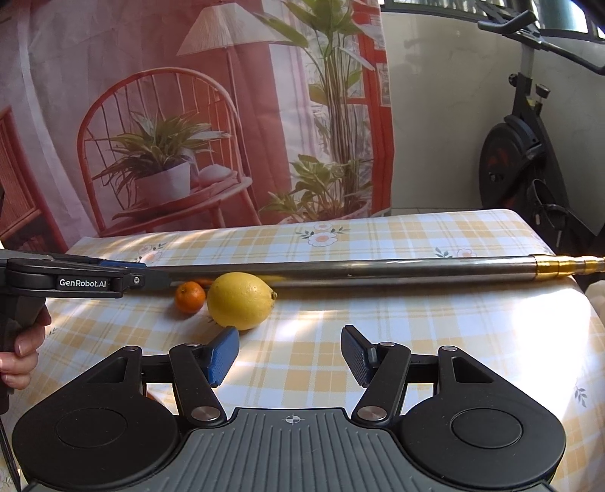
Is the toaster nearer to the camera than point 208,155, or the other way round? Toaster not found
